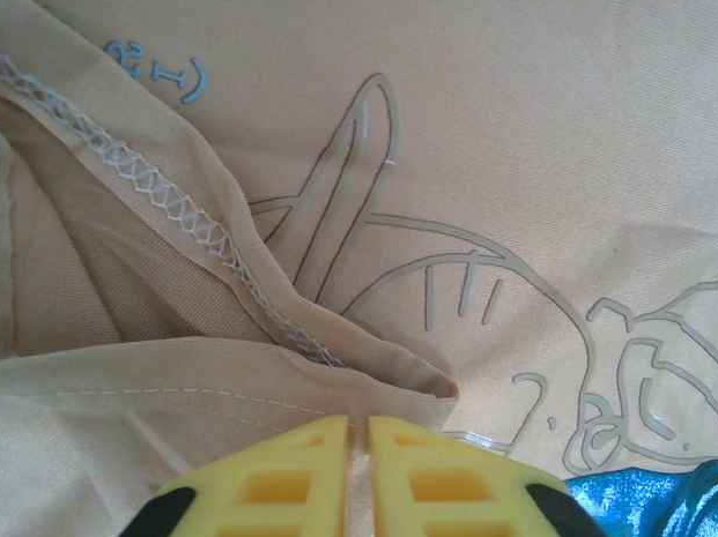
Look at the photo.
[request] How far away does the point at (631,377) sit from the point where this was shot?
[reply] 12.0 cm.
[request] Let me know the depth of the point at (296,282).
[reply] 9.0 cm.
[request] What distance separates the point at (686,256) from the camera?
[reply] 11.2 cm.
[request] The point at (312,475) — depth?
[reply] 6.8 cm.
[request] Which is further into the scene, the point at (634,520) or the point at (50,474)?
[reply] The point at (634,520).
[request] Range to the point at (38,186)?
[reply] 7.3 cm.
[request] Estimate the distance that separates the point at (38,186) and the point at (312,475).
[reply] 6.4 cm.
